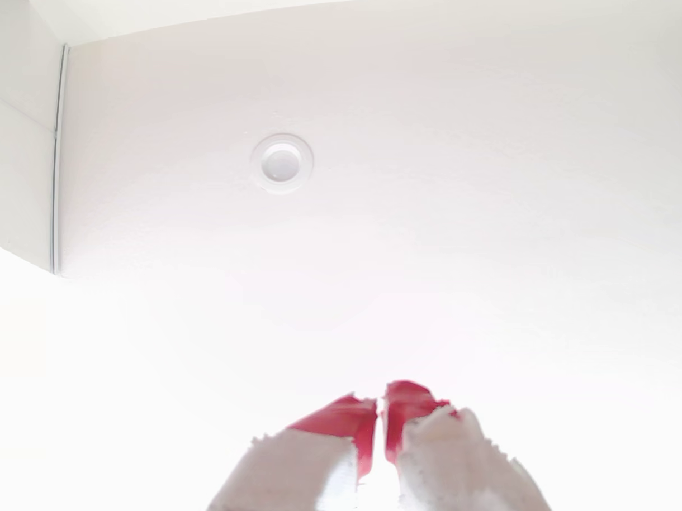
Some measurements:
how far between the point at (66,37) and the point at (547,22)
(in metres)
0.81 metres
Compute the depth of the point at (330,309) in camera coordinates. (in metres)
0.95 metres
Is it the point at (659,504) or the point at (66,37) that's farther from the camera?
the point at (66,37)
Tell me how far into the scene the point at (547,22) sits, measured from the camera. (in metres)
0.99 metres
how far away is the point at (598,455) from the camera in this shot
(in metres)
0.86 metres
In this photo, does the point at (605,88) lie less than 0.5 metres from the point the shot was taken from?
no
What's the straight distance from the point at (330,309) over to the point at (659,504), in metres?
0.57 metres
